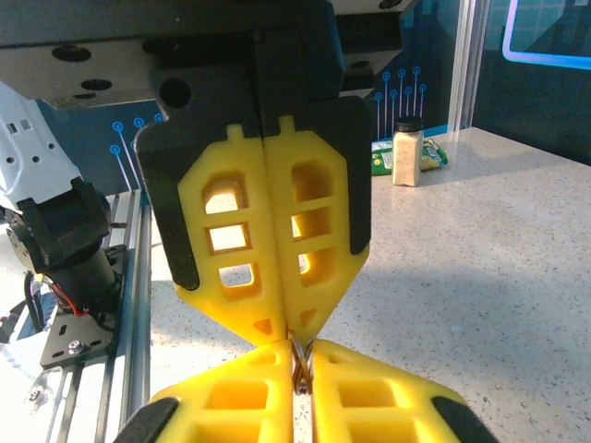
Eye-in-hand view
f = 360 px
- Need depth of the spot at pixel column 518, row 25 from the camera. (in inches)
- 26.6 in
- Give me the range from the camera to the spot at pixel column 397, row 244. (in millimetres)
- 466 mm
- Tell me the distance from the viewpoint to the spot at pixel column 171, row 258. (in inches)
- 3.2 in
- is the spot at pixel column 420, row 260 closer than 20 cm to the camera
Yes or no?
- no
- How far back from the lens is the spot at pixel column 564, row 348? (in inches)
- 12.2 in
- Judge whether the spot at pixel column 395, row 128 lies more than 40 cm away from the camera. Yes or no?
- yes
